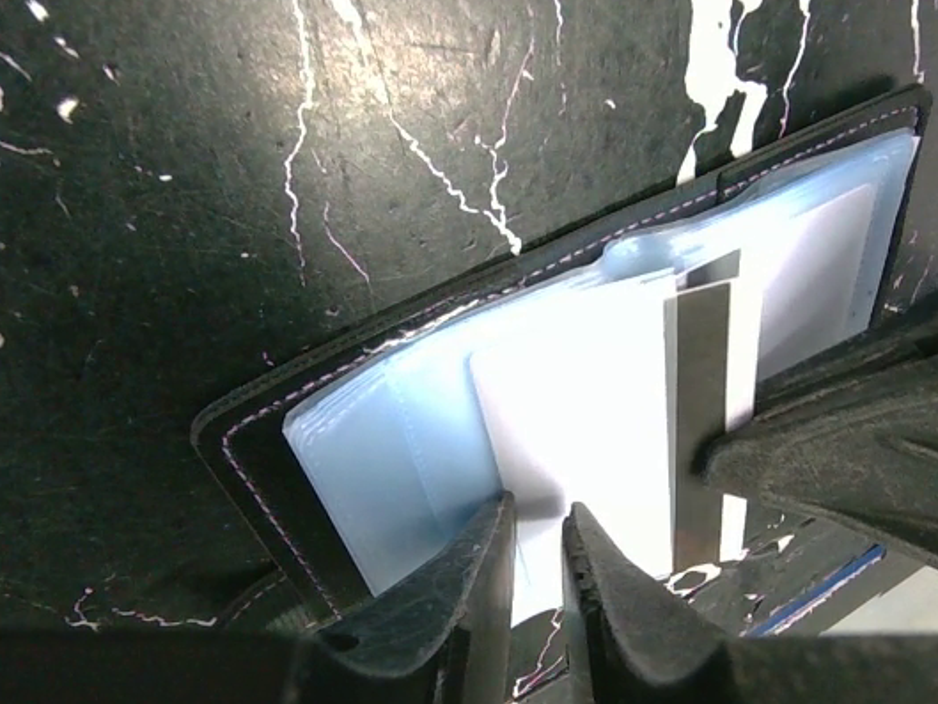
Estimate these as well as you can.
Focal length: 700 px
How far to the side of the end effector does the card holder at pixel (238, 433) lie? left: 4.4 centimeters
